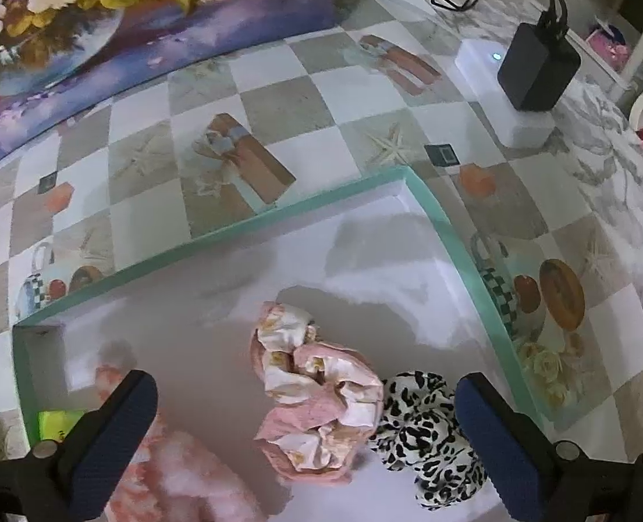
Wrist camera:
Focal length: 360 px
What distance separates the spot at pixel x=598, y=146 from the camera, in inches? approximately 10.5 inches
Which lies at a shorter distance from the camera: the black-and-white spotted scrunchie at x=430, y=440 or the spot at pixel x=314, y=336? the black-and-white spotted scrunchie at x=430, y=440
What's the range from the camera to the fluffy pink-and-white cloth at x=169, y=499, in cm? approximately 13.1 centimetres
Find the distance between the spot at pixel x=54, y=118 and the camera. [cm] approximately 28.2 centimetres
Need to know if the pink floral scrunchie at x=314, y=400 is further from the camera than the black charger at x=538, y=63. no
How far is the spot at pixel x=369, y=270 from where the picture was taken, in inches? approximately 8.6 inches
